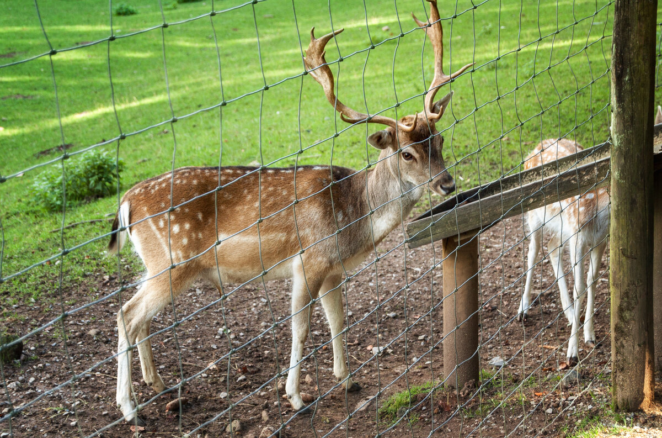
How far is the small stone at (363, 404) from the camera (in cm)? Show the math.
Endpoints: (355, 410), (372, 395)
True size: about 13.7 cm
Size in pixels = sqrt((372 - 355)^2 + (410 - 395)^2) = 23 px
Focal length: about 600 px
Distance from the camera = focal length * true size / size in pixels = 600 * 13.7 / 23 = 357.4 cm
